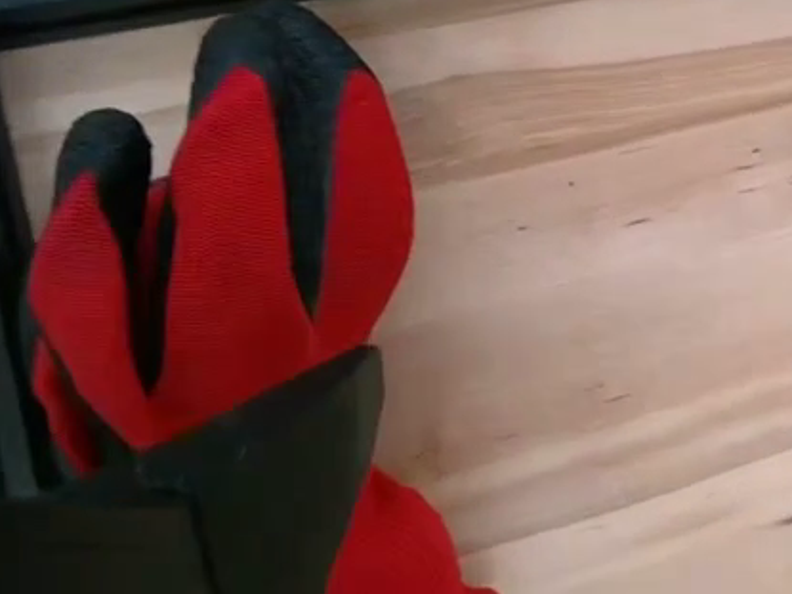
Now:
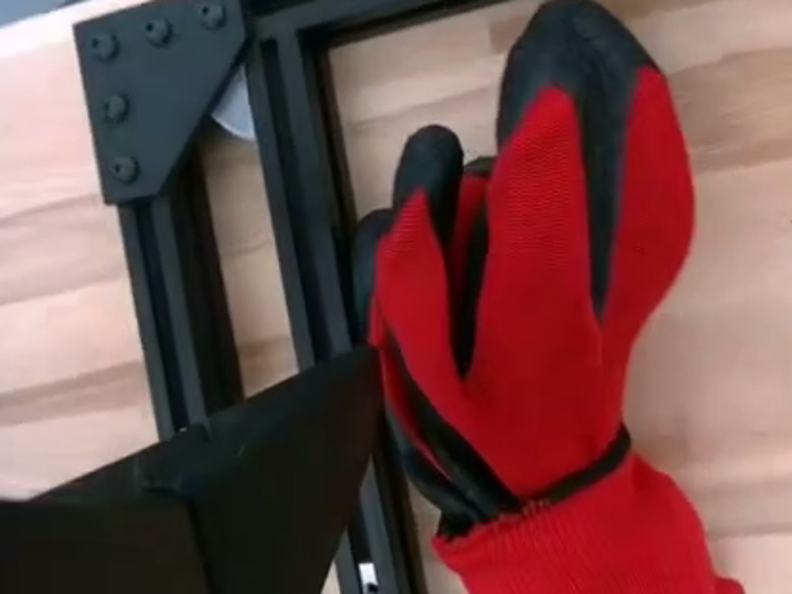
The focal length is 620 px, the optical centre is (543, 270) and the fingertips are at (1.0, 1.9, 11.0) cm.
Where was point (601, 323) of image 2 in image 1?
[314, 321]
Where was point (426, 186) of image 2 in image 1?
[96, 170]
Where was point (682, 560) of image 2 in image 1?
[432, 576]
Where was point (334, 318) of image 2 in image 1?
out of view
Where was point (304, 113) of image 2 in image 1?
out of view
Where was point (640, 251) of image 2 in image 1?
[357, 249]
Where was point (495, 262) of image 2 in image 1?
[180, 250]
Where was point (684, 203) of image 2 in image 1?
[403, 202]
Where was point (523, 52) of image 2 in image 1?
[217, 35]
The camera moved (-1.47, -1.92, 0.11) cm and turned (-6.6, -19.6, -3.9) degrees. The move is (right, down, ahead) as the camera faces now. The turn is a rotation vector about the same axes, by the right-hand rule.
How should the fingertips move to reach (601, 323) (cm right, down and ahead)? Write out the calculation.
In image 1: (314, 321)
Lens distortion: small
Without the rotation = (314, 321) rotated by (6.6, 19.6, 3.9) degrees = (536, 240)
Shift in y = 240 - 323 = -83 px
Pixels from centre = 240 - 270 = -30 px
Depth = (focal length · move down - pixels from centre · move ahead) / shift = (620 · (-1.92) - (-30) · 0.11) / (-83) = (-1190.4 - (-3.3)) / (-83) = -1187.1 / (-83) = 14.3 cm
Right of the camera = (x - centre x) · depth / focal length = (601 - 543) · 14.3 / 620 = 1.3 cm
Down from the camera = (y - centre y) · depth / focal length = (323 - 270) · 14.3 / 620 = 1.2 cm
Offset = (right, down, depth) - fingertips = (1.3, 1.2, 14.3) - (1.0, 1.9, 11.0) = (0.3, -0.7, 3.3) cm
Between the fingers? no
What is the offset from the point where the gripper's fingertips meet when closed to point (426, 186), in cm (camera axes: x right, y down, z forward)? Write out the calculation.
In image 1: (96, 170)
Lens distortion: small
Without the rotation = (96, 170) rotated by (6.6, 19.6, 3.9) degrees = (365, 96)
Shift in y = 96 - 186 = -90 px
Pixels from centre = 96 - 270 = -174 px
Depth = (focal length · move down - pixels from centre · move ahead) / shift = (620 · (-1.92) - (-174) · 0.11) / (-90) = (-1190.4 - (-19.14)) / (-90) = -1171.26 / (-90) = 13.0 cm
Right of the camera = (x - centre x) · depth / focal length = (426 - 543) · 13.0 / 620 = -2.5 cm
Down from the camera = (y - centre y) · depth / focal length = (186 - 270) · 13.0 / 620 = -1.8 cm
Offset = (right, down, depth) - fingertips = (-2.5, -1.8, 13.0) - (1.0, 1.9, 11.0) = (-3.5, -3.7, 2.0) cm
Between the fingers? no
